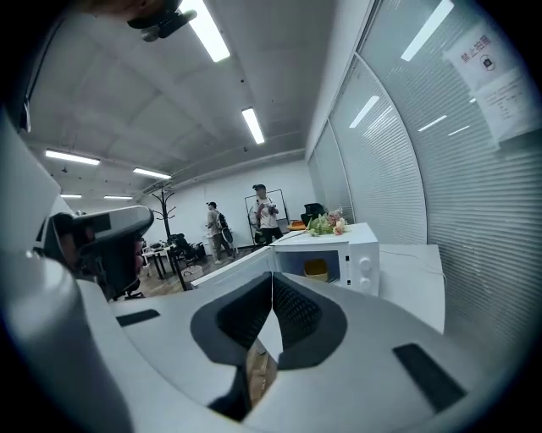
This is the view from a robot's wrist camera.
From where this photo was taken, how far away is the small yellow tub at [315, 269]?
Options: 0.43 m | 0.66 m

0.66 m

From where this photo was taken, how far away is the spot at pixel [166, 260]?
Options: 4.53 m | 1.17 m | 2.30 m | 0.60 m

4.53 m

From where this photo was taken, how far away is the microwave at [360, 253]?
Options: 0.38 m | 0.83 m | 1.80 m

0.38 m

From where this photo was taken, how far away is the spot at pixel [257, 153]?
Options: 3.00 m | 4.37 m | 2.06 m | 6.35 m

4.37 m

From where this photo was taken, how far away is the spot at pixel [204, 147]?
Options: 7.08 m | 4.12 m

4.12 m

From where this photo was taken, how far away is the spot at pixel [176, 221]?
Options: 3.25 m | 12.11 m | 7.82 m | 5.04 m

5.04 m

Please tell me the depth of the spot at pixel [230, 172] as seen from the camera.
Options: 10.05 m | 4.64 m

4.64 m

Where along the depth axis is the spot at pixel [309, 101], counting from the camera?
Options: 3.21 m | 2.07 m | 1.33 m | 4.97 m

2.07 m

